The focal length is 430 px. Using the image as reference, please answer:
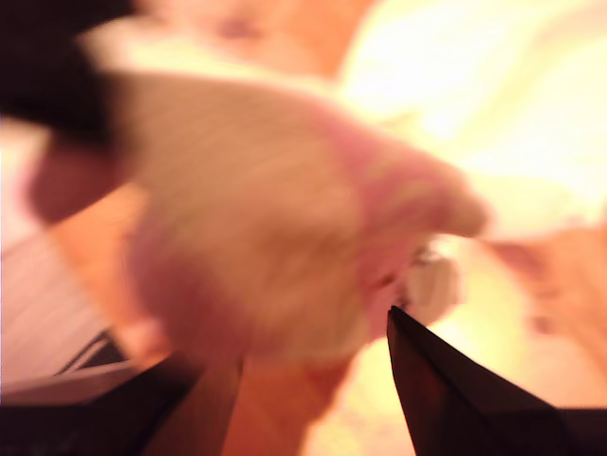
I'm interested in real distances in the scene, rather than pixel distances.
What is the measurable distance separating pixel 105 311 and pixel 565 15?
14.65 inches

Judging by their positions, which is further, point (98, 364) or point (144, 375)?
point (98, 364)

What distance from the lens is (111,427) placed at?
0.198 feet

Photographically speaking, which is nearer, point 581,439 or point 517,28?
point 581,439

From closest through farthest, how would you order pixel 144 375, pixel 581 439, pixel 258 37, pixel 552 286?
1. pixel 581 439
2. pixel 144 375
3. pixel 552 286
4. pixel 258 37

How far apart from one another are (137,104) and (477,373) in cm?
8.3

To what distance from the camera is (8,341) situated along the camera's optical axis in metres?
0.309

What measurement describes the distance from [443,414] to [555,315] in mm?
216

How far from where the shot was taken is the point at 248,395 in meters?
0.287

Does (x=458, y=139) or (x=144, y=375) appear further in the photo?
(x=458, y=139)

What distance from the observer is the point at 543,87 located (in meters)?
0.283

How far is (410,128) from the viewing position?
29.3 cm

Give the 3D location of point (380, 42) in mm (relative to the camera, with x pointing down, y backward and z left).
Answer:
(-129, -302, -50)

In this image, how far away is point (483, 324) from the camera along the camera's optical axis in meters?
0.272

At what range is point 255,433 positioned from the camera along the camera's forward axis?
0.928 feet

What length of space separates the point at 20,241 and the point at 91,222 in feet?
0.183

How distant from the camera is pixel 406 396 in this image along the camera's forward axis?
0.369 ft

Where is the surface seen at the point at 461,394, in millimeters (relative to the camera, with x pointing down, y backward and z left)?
(32, -83, -29)

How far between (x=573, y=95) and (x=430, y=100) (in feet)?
0.294

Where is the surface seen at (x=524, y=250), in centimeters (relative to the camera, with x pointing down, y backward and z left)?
(1.4, -27.4, -13.5)

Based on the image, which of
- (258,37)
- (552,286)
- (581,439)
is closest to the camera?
(581,439)

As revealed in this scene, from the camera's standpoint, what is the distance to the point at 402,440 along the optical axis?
271 mm

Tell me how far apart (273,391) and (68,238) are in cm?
18.4
